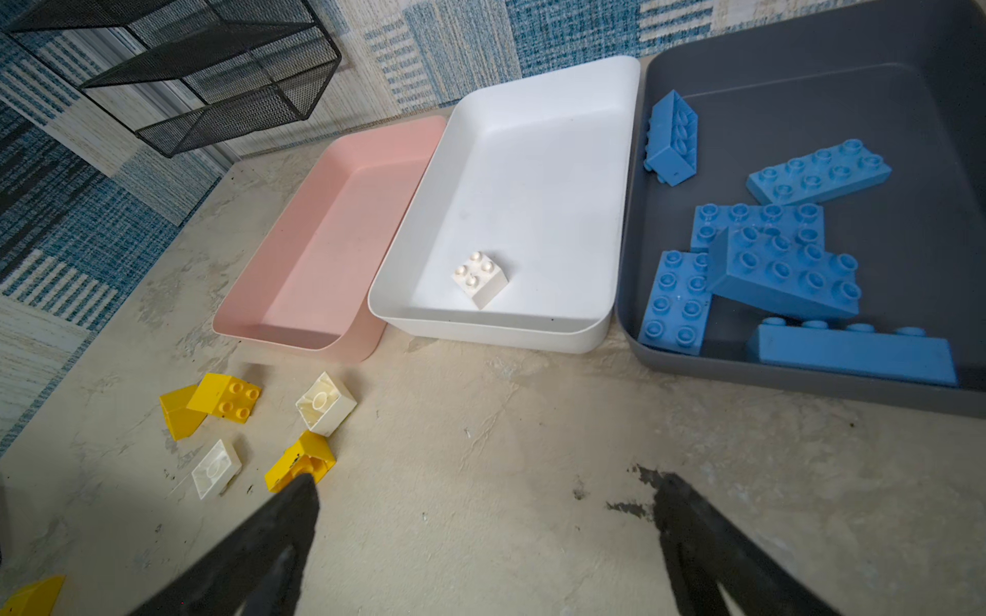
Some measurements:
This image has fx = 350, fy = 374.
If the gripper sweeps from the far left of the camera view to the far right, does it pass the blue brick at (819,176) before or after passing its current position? after
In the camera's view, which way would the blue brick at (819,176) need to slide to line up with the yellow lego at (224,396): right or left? left
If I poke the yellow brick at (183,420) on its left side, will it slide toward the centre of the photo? yes
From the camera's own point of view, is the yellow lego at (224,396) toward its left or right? left
